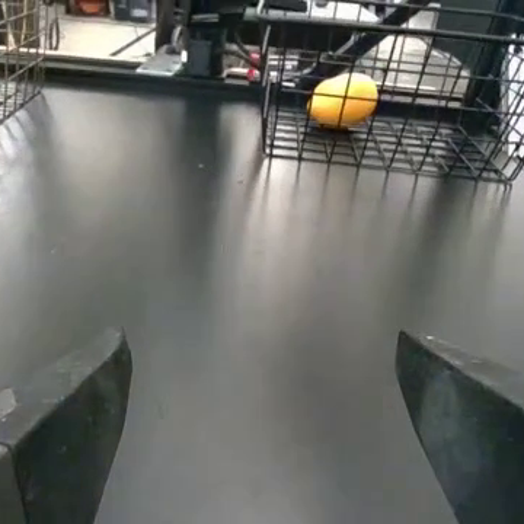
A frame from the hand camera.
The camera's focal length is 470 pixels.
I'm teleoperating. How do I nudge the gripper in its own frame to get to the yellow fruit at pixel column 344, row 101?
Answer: 11.1 cm to the right, 5.2 cm up, 41.4 cm forward
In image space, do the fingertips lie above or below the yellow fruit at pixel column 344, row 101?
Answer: below
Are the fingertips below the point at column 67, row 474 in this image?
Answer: no
